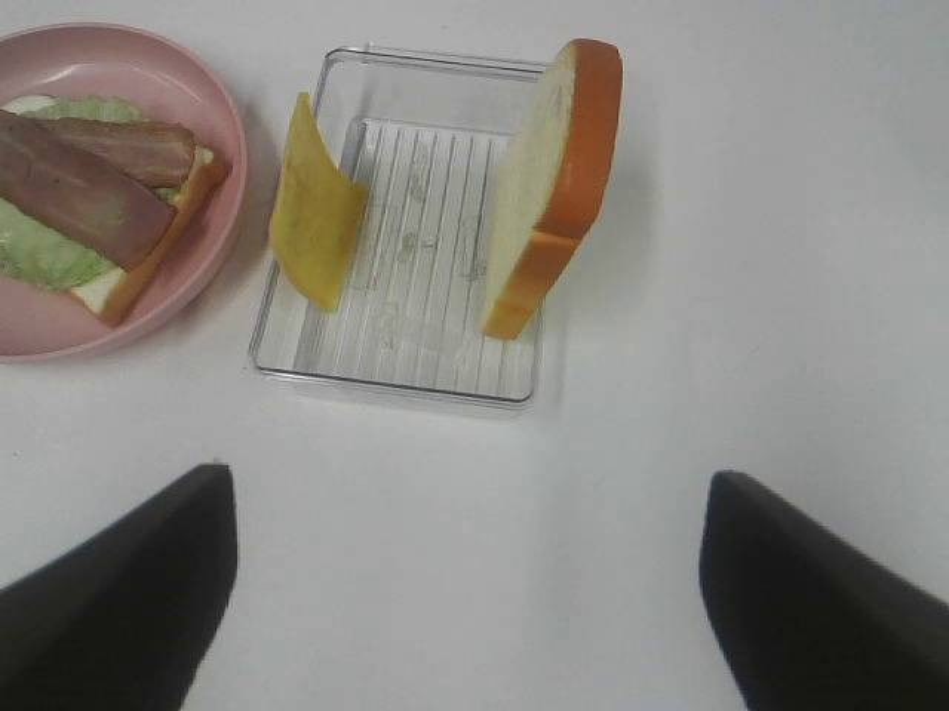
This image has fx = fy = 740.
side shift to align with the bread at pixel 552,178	Right by 3.3 cm.
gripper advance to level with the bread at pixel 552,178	18.0 cm.
